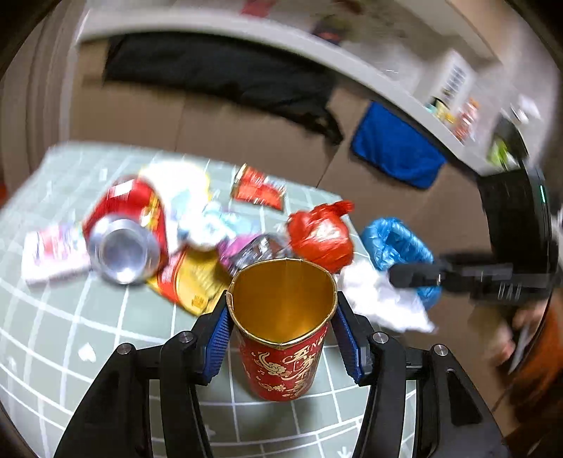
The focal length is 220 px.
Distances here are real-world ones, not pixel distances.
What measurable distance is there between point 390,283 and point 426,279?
1.17 inches

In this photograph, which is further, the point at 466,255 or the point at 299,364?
the point at 466,255

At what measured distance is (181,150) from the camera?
1.788 ft

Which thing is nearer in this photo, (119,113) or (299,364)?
(299,364)

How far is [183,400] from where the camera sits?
0.146ft

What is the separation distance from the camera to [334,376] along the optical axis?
0.18 m

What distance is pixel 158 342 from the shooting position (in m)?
0.14

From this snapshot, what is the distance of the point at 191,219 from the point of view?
7.46 inches

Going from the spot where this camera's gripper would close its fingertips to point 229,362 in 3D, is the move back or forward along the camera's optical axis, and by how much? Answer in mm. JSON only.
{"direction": "forward", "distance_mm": 25}

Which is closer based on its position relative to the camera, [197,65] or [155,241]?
[155,241]

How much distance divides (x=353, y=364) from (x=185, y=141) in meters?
0.64

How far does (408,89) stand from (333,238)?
1206mm

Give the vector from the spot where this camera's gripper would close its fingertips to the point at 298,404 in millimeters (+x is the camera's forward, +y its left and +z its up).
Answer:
(14, -14, -108)

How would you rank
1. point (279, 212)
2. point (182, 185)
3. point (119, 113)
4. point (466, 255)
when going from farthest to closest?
point (119, 113) → point (279, 212) → point (182, 185) → point (466, 255)

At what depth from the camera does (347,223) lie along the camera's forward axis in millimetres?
406

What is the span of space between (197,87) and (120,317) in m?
0.53

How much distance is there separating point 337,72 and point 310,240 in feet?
1.54

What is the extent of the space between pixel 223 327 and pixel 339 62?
571 mm

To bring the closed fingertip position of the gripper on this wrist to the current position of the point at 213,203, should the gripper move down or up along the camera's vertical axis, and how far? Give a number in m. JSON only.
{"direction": "up", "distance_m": 0.071}

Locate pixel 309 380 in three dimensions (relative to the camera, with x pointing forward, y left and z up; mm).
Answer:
(115, -17, -90)

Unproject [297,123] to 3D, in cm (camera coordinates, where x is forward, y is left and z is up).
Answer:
(51.2, -4.1, 30.2)

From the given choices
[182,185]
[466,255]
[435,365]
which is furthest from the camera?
[182,185]

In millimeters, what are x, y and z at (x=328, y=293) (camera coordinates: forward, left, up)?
(122, -27, -33)

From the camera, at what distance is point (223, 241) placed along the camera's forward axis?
0.681ft

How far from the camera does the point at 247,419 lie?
0.12 meters

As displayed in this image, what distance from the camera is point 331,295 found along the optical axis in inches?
4.53

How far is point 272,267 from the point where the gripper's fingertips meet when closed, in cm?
1.9
